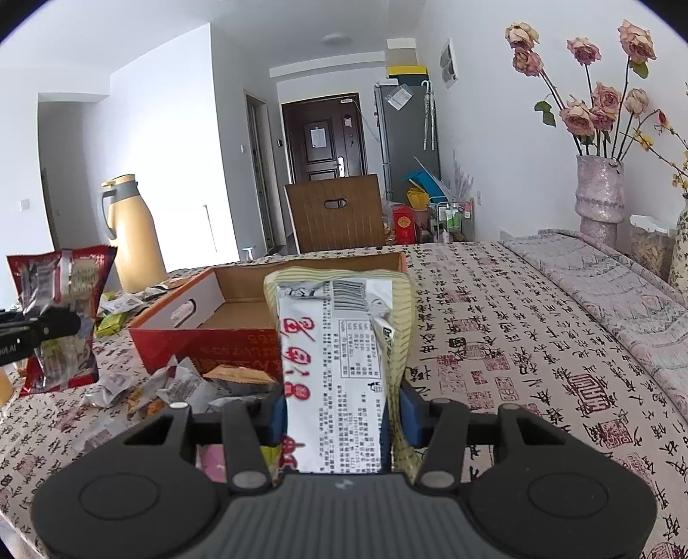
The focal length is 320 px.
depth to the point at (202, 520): 1.6 inches
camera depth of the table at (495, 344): 13.4 inches
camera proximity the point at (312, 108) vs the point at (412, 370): the point at (412, 370)
